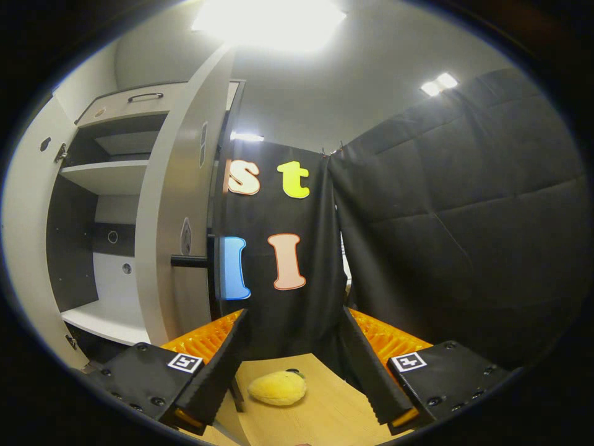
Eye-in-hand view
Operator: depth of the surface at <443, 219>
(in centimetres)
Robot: About 53.9 centimetres
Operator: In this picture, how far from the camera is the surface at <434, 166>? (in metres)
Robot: About 0.577 metres
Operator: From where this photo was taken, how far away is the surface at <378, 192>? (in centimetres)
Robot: About 81.4 centimetres
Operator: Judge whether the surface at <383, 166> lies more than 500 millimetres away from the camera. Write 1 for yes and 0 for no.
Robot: 1
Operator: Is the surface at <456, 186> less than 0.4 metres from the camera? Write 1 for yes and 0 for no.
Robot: 0
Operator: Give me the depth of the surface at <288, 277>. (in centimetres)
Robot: About 88.2 centimetres
